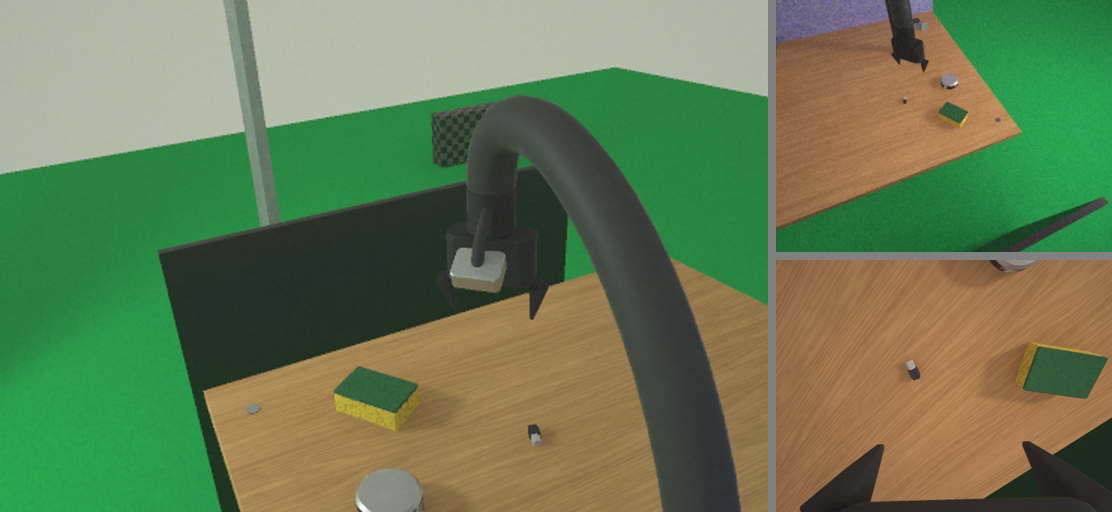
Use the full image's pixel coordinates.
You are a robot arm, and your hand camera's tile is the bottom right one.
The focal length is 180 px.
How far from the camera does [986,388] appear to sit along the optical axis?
341mm

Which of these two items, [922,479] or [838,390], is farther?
[922,479]

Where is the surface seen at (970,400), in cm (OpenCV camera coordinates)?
(5.2, 2.8, 35.1)

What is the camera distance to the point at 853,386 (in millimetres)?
338

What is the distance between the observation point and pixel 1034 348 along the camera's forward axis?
0.930ft

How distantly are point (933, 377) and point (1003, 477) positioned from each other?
30.4cm

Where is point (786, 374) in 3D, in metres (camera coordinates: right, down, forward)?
(-0.280, -0.020, 0.327)

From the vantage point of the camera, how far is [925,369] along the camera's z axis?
326 mm

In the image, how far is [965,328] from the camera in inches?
11.71

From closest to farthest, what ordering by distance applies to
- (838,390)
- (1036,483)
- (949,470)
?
(838,390)
(949,470)
(1036,483)

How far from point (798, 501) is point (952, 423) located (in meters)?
0.452

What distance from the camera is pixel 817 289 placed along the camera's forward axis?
0.273m

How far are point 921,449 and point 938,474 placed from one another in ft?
0.272

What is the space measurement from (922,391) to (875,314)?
0.149m

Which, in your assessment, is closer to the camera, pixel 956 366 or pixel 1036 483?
pixel 956 366

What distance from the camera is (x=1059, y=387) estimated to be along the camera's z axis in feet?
0.978

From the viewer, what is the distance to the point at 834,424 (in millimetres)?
372
